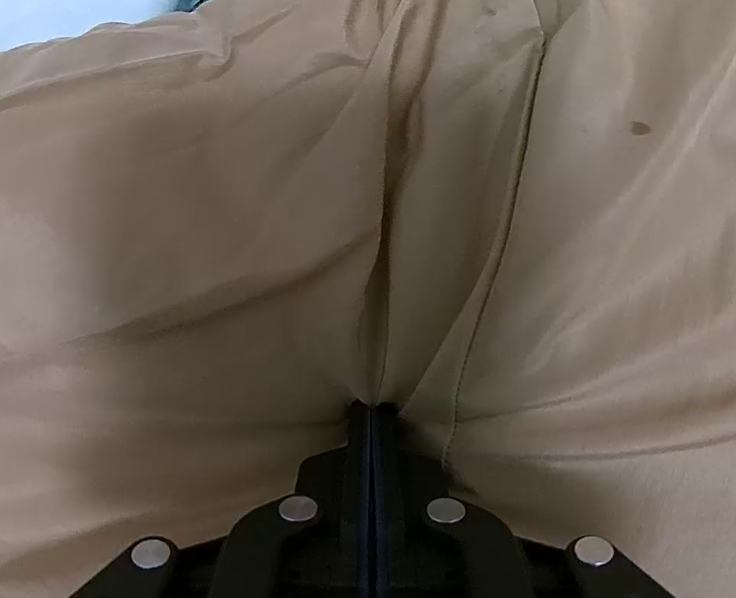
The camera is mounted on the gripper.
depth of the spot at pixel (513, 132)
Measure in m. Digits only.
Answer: 0.096
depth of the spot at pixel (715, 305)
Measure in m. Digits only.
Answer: 0.082
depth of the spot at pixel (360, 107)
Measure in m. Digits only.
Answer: 0.102
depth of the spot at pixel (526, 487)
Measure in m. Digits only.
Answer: 0.094
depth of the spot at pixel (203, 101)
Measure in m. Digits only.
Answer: 0.100
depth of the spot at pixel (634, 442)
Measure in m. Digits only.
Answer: 0.086
